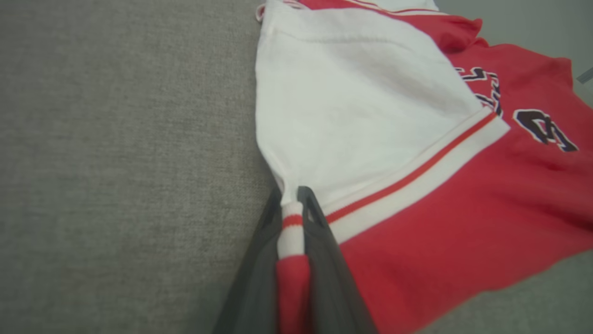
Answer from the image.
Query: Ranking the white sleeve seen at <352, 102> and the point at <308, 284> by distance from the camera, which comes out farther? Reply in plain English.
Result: For the white sleeve seen at <352, 102> versus the point at <308, 284>, the deeper object is the white sleeve seen at <352, 102>.
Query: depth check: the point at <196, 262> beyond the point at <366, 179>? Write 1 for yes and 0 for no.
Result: 0
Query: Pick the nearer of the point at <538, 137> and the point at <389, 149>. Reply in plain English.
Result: Comparing the point at <538, 137> with the point at <389, 149>, the nearer to the camera is the point at <389, 149>.
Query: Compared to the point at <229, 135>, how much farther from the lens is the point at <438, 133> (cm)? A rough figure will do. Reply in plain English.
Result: The difference in camera distance, the point at <438, 133> minus the point at <229, 135>, is 2 cm.
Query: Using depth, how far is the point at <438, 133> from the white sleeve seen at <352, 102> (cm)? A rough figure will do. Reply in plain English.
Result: As the crow flies, the point at <438, 133> to the white sleeve seen at <352, 102> is 5 cm.
